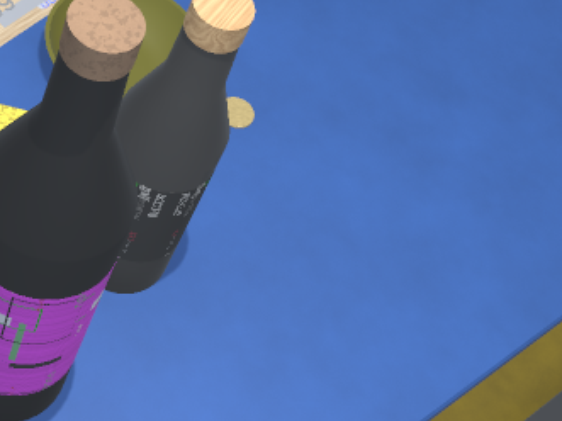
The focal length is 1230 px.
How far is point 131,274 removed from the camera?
0.718m

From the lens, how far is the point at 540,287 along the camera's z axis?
33.13 inches

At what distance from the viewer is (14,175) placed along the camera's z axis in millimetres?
505

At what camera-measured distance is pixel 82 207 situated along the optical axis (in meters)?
0.509

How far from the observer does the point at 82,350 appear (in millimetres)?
709

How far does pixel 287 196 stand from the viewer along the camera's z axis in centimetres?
81.6
